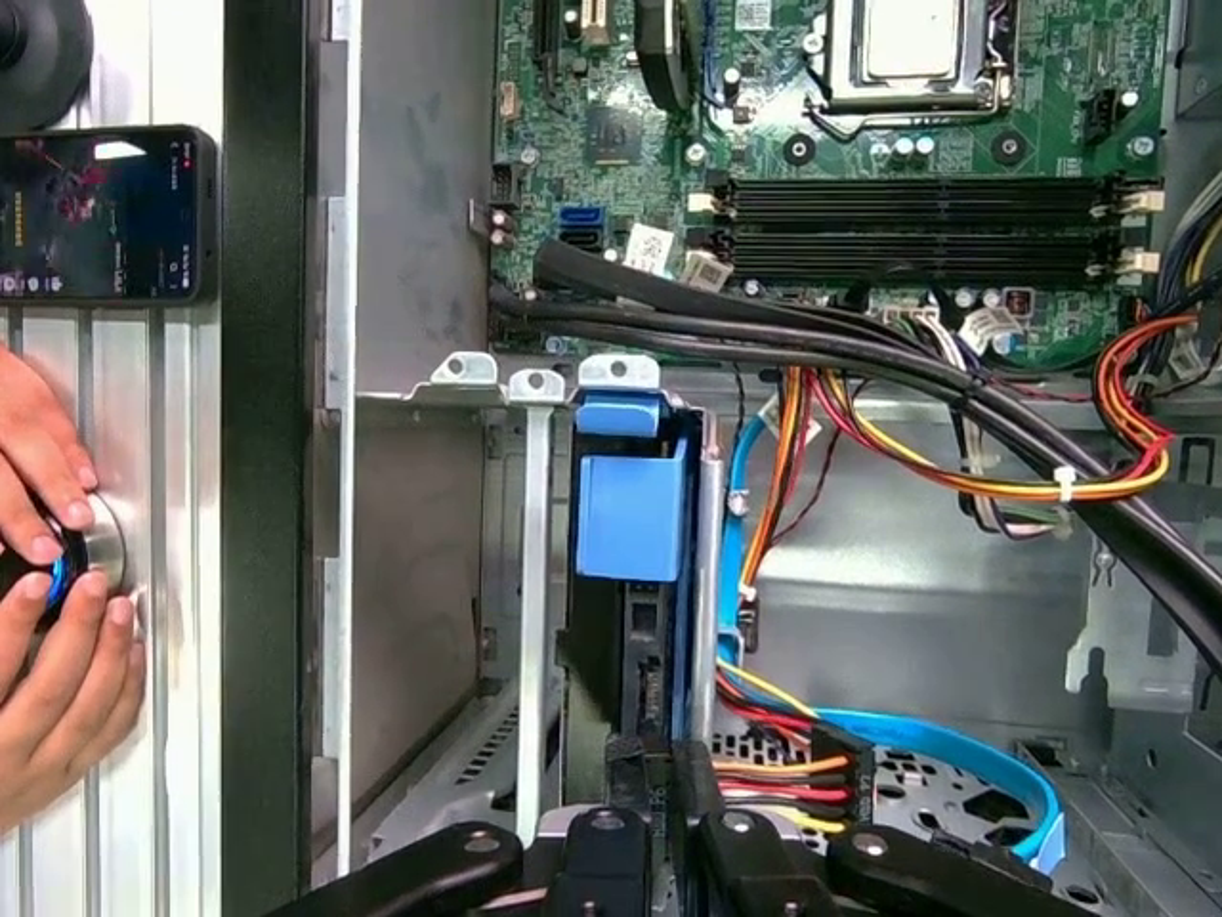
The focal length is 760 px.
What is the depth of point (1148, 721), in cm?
26.2
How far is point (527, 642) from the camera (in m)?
0.171
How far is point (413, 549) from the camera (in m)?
0.256
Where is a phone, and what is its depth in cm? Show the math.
Pixel: (107, 211)
Edge pixels: (108, 128), (108, 304)
Size in pixels = 304 − 128 = 176 px
Real size ≈ 8.0 cm
Distance = focal length × real size ÷ size in pixels = 760 × 8.0 ÷ 176 = 34.5 cm
